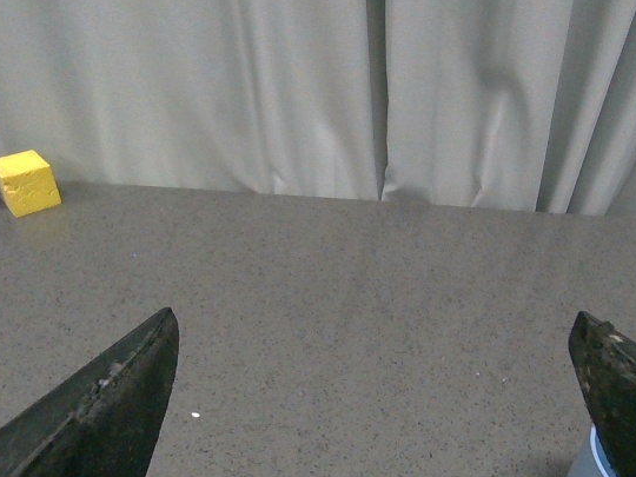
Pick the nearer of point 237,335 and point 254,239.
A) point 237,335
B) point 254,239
A) point 237,335

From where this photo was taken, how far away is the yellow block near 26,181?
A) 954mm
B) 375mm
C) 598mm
C) 598mm

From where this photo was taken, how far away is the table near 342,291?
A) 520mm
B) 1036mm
A) 520mm

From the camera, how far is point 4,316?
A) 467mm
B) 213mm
A) 467mm

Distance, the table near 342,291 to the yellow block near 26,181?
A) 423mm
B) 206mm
A) 423mm

